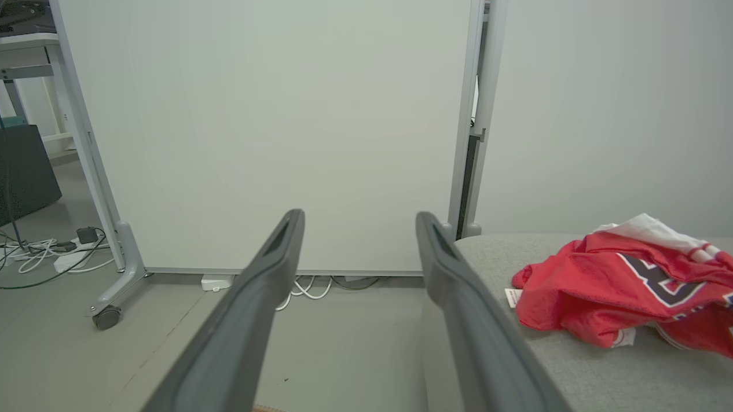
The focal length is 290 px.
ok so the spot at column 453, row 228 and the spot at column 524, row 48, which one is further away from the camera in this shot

the spot at column 453, row 228

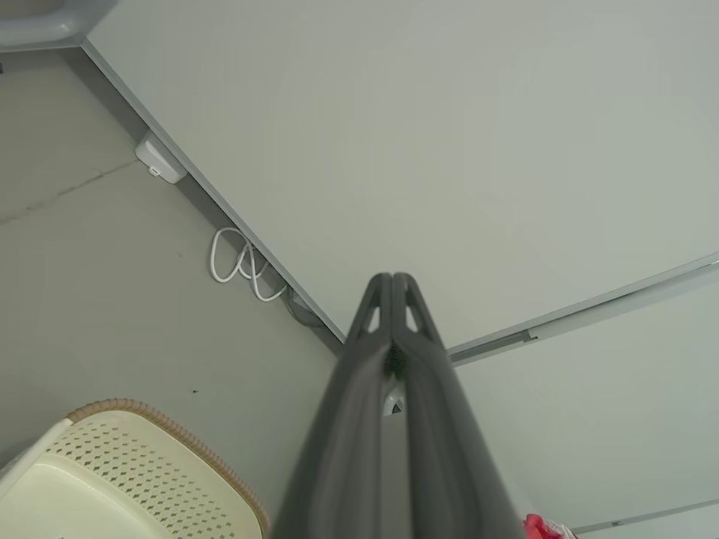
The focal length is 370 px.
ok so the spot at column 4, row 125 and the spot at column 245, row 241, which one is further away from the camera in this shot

the spot at column 245, row 241

